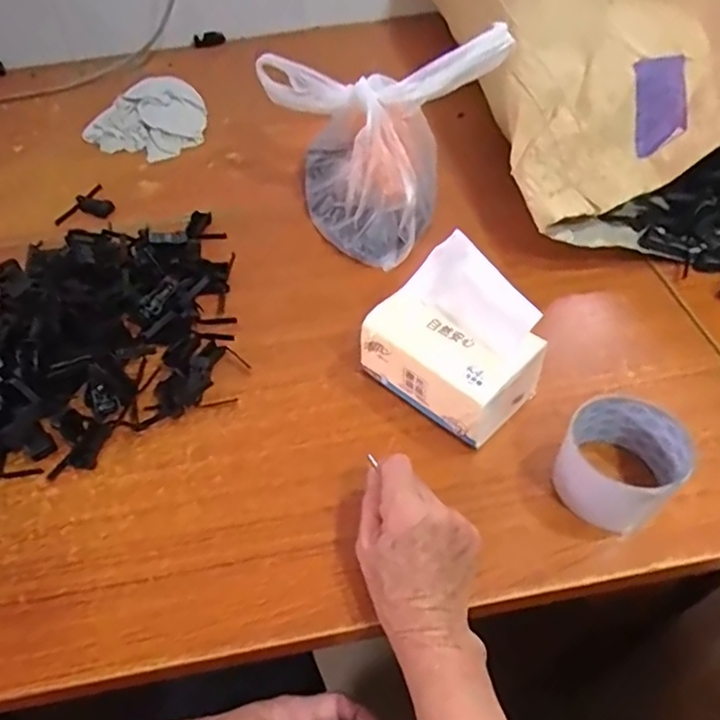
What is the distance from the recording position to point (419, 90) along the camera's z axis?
0.571 metres

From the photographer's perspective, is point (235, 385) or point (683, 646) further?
point (683, 646)

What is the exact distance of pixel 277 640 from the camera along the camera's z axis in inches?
15.92

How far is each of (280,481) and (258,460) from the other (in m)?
0.030

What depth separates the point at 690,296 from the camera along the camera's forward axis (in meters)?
0.605

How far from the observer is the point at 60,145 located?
808mm

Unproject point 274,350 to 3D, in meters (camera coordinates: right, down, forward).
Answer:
(-0.084, -0.009, 0.581)

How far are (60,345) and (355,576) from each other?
1.054 ft

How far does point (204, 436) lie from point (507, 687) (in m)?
0.640

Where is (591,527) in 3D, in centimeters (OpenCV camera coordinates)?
(17.6, 12.8, 46.0)

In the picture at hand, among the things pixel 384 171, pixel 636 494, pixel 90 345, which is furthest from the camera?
pixel 384 171

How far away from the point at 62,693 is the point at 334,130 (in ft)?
2.020

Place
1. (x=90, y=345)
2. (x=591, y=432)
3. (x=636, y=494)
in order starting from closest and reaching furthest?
(x=636, y=494), (x=591, y=432), (x=90, y=345)

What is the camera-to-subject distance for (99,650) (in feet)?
1.311

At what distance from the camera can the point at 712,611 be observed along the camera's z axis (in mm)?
604

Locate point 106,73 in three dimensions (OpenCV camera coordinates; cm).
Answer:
(-38.8, -43.8, 91.1)

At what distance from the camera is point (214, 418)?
1.732 ft

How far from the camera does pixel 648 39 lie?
0.621 meters

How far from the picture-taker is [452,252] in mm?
485

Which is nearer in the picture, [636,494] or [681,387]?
[636,494]

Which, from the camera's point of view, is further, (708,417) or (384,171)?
(384,171)

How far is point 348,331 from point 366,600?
26.9 cm

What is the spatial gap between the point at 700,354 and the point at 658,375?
49 millimetres
